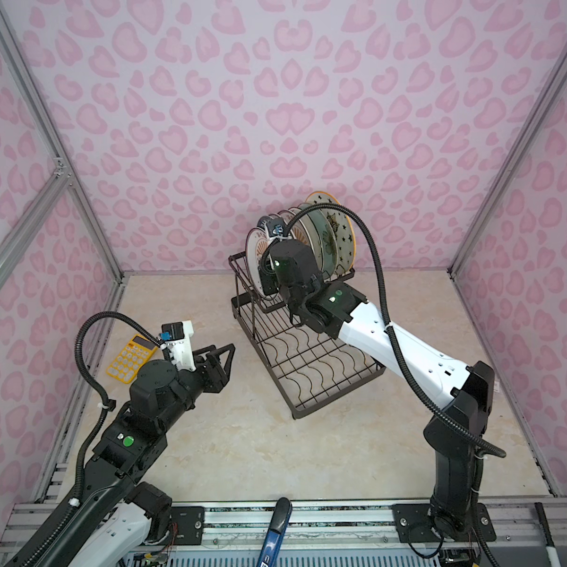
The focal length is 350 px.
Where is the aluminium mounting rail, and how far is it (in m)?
(318, 532), 0.743 m
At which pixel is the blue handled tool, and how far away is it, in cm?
(283, 509), 71.8 cm
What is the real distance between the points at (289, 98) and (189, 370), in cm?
67.8
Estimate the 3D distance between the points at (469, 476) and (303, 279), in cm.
41.6
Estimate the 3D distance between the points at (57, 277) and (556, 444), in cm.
132.8
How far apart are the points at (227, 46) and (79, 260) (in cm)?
70.1
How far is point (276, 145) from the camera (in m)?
0.943
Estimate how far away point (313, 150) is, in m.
0.947
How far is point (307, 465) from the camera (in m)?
0.831
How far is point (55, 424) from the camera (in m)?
0.935
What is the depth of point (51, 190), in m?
0.872
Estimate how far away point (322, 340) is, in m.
1.021
